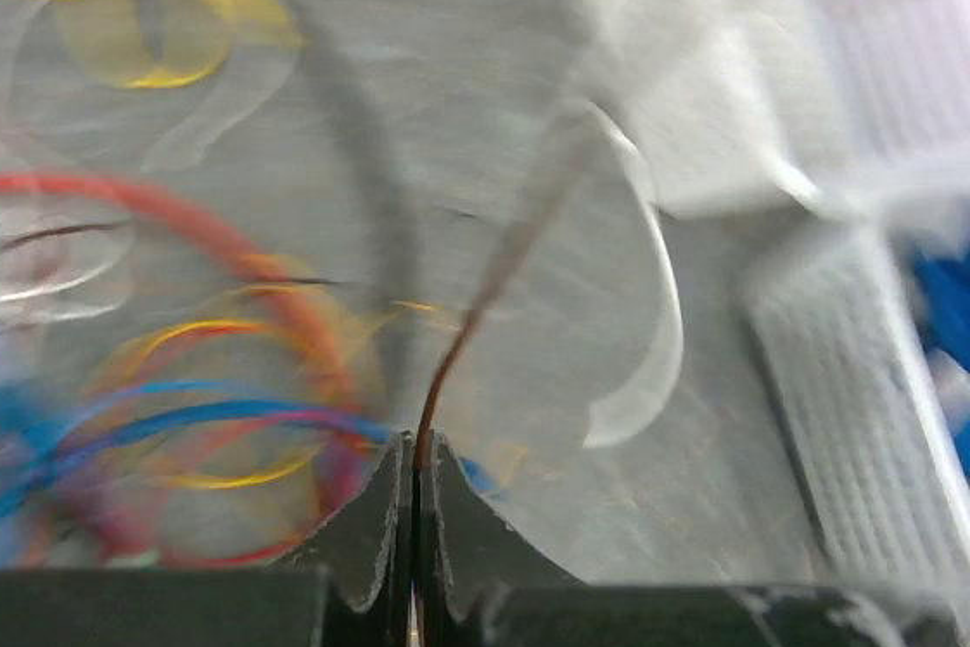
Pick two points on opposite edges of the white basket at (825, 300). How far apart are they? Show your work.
Physical span ≈ 20.3 cm
Opposite edges: (812, 234), (912, 589)
Span in the image = √((912 - 812)² + (589 - 234)²) = 369 px
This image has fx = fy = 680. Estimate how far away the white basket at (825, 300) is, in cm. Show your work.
Distance = focal length × physical span / span in the image = 680 × 20.3 / 369 = 37.4 cm
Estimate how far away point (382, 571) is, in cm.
7.6
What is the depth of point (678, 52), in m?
0.356
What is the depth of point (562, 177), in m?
0.400
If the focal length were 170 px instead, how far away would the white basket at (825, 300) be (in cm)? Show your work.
Distance = focal length × physical span / span in the image = 170 × 20.3 / 369 = 9.4 cm
